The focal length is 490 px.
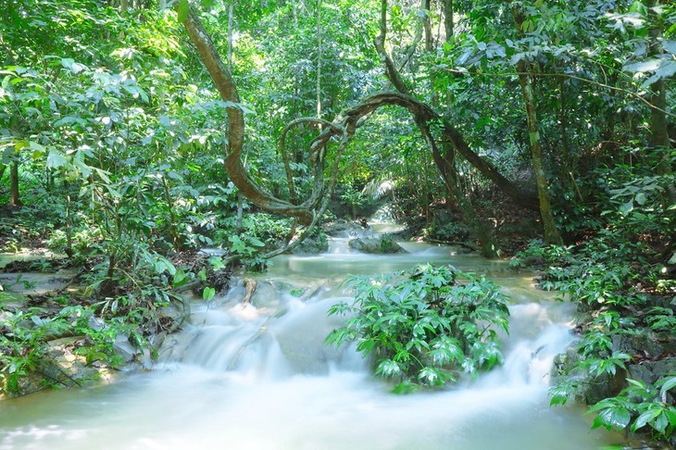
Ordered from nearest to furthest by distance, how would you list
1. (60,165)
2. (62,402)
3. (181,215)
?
(60,165) → (62,402) → (181,215)

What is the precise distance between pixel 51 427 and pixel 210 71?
3454 millimetres

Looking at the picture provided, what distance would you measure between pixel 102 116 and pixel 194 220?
5030 millimetres

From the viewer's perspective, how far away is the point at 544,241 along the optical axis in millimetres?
8336

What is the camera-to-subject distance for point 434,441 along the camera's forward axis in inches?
140

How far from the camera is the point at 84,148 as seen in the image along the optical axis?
4.05 metres

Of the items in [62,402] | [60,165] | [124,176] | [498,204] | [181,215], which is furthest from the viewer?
[498,204]

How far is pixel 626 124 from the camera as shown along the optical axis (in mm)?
7395

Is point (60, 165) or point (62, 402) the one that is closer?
point (60, 165)

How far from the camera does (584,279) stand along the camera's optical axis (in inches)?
220

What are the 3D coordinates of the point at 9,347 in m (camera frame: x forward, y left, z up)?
(4.20, 2.83, -1.06)

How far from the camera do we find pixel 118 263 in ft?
18.0

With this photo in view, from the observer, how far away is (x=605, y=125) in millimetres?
8398

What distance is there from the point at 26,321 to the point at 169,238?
3.82 metres

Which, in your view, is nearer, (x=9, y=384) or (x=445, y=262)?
(x=9, y=384)

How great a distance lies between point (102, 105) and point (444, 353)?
399 cm

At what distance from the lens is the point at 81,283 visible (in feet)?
20.8

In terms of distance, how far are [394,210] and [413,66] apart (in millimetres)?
4713

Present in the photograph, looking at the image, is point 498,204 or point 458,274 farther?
point 498,204

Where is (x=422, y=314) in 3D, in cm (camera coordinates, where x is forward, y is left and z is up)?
(461, -80, -84)

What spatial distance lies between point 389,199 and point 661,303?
463 inches

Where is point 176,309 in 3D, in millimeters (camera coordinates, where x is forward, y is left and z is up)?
(5836, 1934, -1014)

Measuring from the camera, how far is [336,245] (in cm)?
1196
